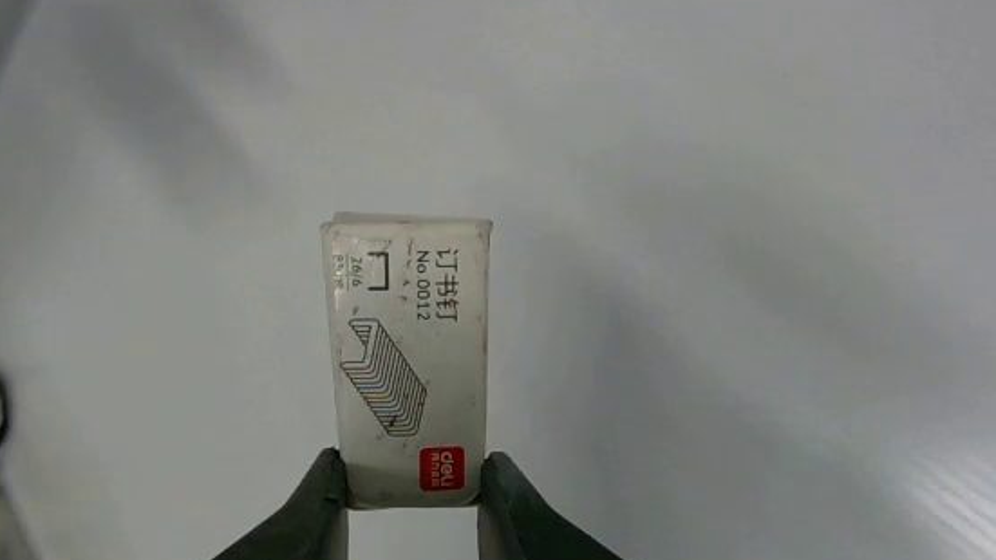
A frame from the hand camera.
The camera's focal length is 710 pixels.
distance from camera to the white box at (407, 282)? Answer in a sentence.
The distance from the camera to the white box at (407, 282) is 12.7 cm.
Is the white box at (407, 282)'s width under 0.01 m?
no
